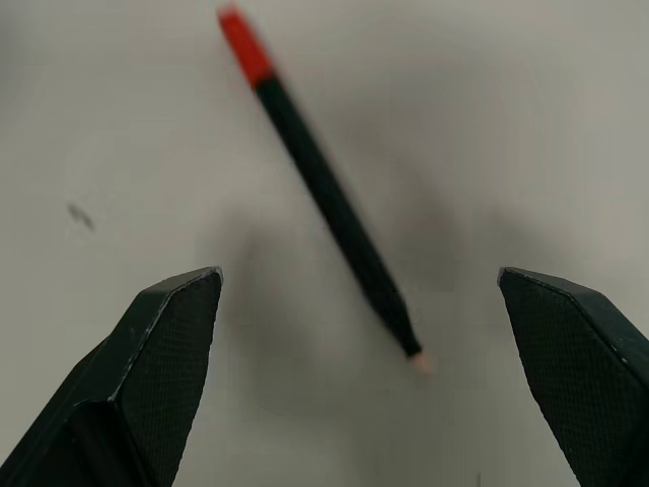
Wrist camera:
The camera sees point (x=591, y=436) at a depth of 6.6 centimeters.
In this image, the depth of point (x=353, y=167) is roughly 12.6 centimeters.
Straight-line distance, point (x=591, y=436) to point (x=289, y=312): 7.3 centimeters.
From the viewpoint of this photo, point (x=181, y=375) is 7.5 centimeters away.
